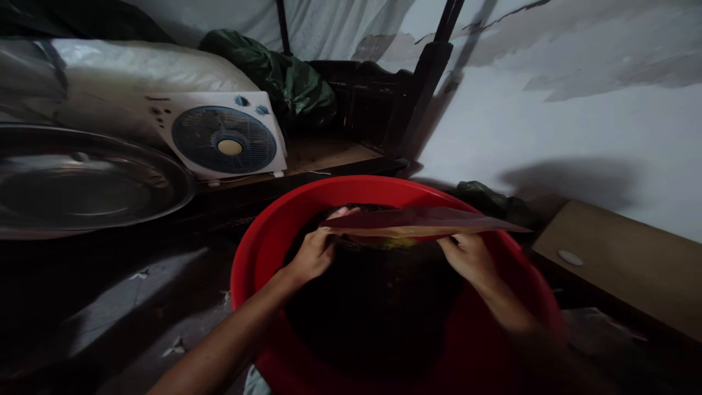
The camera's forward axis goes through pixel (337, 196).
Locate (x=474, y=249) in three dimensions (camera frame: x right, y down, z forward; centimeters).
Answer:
(19.5, 10.1, 24.7)

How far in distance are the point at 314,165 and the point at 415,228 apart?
0.721 m

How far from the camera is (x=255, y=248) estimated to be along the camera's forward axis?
38.2 cm

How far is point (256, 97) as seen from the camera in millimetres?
509

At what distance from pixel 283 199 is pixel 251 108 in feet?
1.251

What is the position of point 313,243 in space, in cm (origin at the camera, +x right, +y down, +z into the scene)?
(-3.5, 8.8, 24.5)

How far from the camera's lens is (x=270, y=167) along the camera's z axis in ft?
2.307

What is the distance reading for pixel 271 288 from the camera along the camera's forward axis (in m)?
0.252

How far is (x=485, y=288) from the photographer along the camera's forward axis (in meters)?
0.239

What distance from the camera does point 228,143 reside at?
547 millimetres

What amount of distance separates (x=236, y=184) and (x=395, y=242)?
665mm

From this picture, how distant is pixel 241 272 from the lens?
0.331m

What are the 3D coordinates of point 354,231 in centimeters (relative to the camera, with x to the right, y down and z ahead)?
(1.5, 4.4, 16.1)

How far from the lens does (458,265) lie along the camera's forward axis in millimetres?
256

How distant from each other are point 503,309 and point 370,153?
0.921 m

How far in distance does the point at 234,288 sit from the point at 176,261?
3.430ft

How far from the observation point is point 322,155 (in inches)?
37.78

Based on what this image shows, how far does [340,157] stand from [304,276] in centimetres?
81.3
